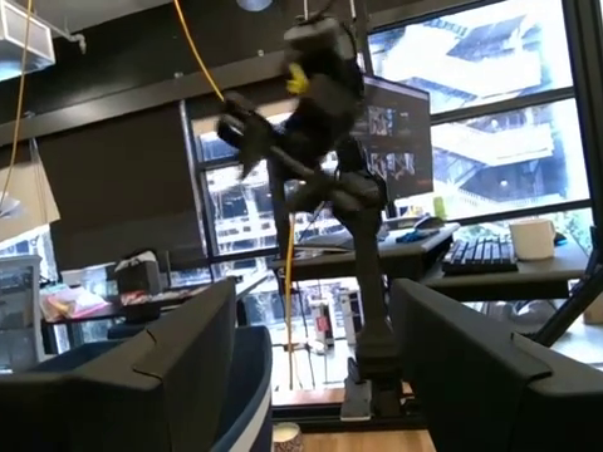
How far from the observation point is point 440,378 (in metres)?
0.08

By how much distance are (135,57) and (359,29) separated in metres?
1.68

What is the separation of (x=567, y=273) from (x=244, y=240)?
2369mm

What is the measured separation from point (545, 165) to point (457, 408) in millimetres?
3413

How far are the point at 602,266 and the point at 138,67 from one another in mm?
3128

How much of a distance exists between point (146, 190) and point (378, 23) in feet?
6.91

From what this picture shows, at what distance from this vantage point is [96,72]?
301.1cm

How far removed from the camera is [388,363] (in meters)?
0.71

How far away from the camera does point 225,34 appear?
2949mm

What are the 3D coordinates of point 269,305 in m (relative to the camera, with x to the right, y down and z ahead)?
(-0.246, 0.594, 3.013)

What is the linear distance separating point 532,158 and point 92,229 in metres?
3.34

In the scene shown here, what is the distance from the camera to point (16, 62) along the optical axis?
251.4cm

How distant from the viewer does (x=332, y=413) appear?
32.95 inches

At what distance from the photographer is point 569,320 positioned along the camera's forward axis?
758mm

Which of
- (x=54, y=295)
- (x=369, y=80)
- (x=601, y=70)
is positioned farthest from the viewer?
(x=54, y=295)

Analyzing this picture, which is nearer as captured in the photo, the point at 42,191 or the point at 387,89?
the point at 387,89

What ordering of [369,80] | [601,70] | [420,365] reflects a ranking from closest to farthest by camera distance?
[420,365], [601,70], [369,80]

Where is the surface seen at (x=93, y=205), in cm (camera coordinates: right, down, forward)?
(-166.0, -16.5, 310.4)

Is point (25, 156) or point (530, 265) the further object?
point (25, 156)

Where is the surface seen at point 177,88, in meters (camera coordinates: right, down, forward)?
(-0.933, -1.031, 2.983)

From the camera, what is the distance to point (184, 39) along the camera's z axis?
2963mm

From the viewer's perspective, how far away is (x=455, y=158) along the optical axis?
3054mm

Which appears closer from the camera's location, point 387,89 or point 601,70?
point 601,70
